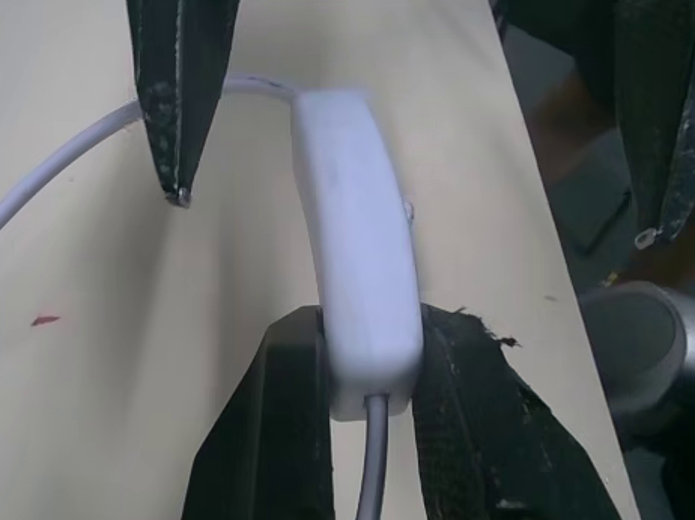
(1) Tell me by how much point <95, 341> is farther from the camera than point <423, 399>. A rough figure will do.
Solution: 3 inches
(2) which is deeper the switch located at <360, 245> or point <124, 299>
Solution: Point <124, 299>
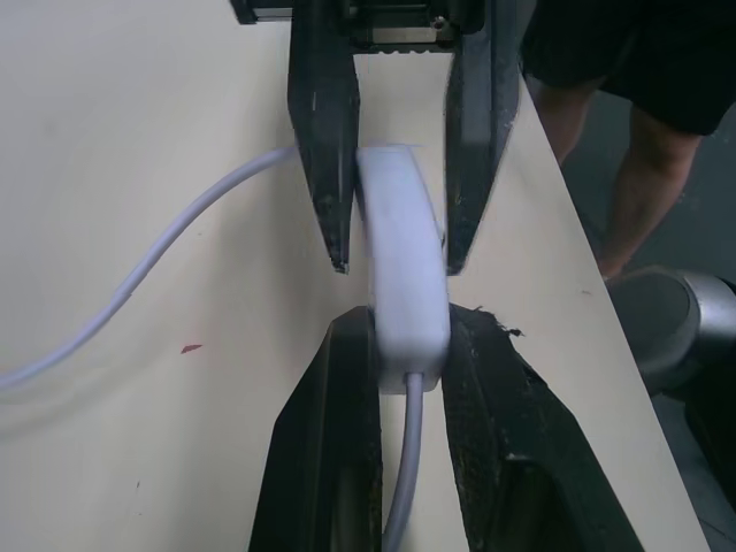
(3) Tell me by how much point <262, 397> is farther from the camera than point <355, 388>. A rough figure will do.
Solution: 4 inches
